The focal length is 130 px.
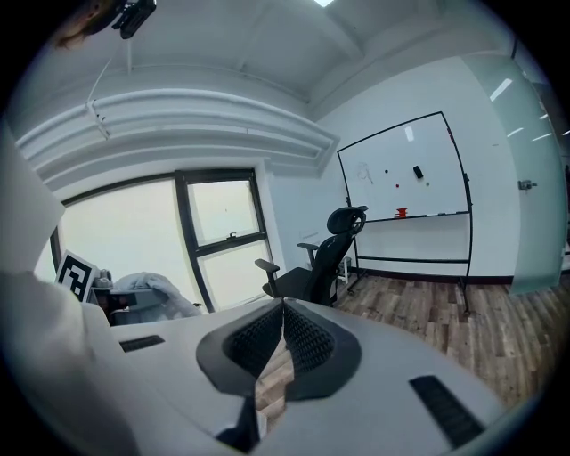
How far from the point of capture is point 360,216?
68.0cm

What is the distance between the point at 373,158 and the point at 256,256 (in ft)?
5.846

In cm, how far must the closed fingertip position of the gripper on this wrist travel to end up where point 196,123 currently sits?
142.7

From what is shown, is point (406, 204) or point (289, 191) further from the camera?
point (289, 191)

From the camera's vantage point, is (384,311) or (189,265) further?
(189,265)

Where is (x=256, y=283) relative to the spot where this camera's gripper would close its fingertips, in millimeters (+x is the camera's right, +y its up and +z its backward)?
(-365, -646, -1579)

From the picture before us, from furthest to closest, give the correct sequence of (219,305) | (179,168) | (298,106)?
(298,106) > (219,305) > (179,168)

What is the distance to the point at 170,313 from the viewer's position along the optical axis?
18.7cm

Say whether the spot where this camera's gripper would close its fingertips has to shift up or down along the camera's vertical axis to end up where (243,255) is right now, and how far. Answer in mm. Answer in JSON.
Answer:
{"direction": "down", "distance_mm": 252}

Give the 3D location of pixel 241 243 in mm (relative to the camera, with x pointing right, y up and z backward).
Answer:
(-522, -158, -1573)

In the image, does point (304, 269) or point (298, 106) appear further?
point (298, 106)

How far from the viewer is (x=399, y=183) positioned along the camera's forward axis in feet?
3.394

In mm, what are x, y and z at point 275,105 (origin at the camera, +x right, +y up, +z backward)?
(-140, 1828, -1553)

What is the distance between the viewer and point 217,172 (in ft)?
4.626

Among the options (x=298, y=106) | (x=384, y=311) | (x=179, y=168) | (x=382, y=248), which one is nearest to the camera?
(x=384, y=311)

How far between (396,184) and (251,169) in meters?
1.685

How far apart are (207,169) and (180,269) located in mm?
1140

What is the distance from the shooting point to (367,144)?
116.7 cm

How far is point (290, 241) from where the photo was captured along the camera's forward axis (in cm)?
164.7

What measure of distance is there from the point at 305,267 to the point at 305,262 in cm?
7.3

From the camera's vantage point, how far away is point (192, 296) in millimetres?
1227

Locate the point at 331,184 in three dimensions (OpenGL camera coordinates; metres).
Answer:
(0.719, 0.707, -1.968)

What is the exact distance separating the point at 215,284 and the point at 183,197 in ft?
3.334

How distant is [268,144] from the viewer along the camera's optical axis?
5.044 feet

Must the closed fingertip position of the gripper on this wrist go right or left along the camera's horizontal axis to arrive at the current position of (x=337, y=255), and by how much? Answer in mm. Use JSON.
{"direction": "right", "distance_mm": 339}

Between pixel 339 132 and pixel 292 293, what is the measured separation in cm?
216.2

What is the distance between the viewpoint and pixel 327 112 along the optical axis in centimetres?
169.6
